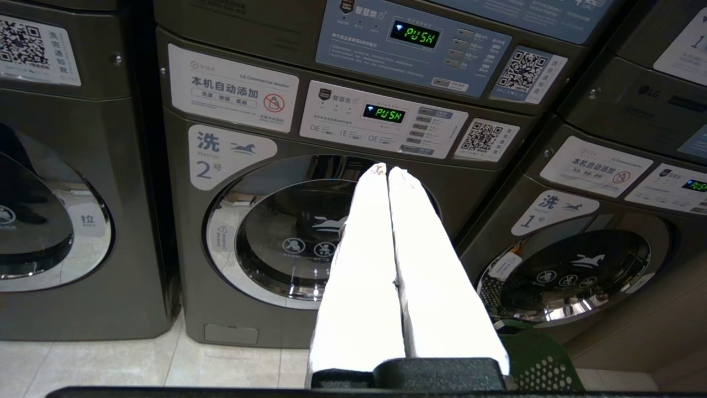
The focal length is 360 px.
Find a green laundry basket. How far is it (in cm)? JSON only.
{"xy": [543, 372], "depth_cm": 119.8}
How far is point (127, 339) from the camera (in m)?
1.093
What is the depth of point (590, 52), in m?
0.610
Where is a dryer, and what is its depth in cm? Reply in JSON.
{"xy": [89, 281], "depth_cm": 87.1}
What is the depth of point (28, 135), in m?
0.589
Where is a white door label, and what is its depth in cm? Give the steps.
Position in the image: (227, 90)
Edge pixels: (170, 75), (293, 107)
Size in pixels = √((293 − 170)² + (107 − 75)²) = 127 px
Real size ≈ 18.8 cm
Depth = focal length × real size / size in pixels = 360 × 18.8 / 127 = 53.3 cm
